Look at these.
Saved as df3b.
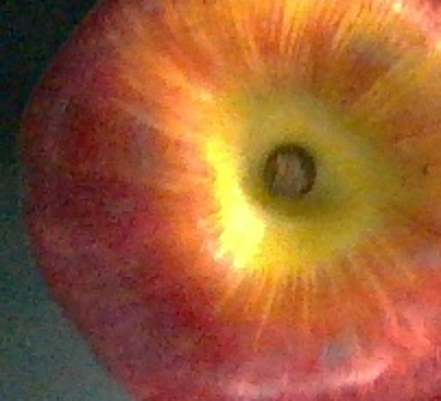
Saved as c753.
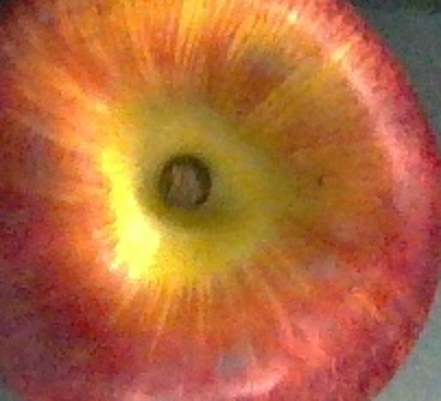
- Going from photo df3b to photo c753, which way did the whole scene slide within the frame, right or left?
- Left.
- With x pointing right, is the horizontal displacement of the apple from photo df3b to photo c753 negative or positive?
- Negative.
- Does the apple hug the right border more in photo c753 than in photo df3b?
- No.
